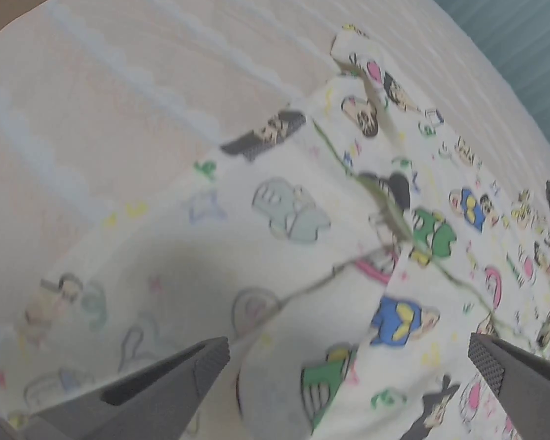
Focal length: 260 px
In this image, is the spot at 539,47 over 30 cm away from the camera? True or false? True
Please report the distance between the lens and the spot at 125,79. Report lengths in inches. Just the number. 5.8
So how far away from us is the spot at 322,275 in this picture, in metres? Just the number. 0.141
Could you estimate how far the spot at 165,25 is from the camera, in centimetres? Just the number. 17.6
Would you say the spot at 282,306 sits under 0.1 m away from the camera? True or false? False
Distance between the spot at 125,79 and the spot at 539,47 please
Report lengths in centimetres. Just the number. 170.1
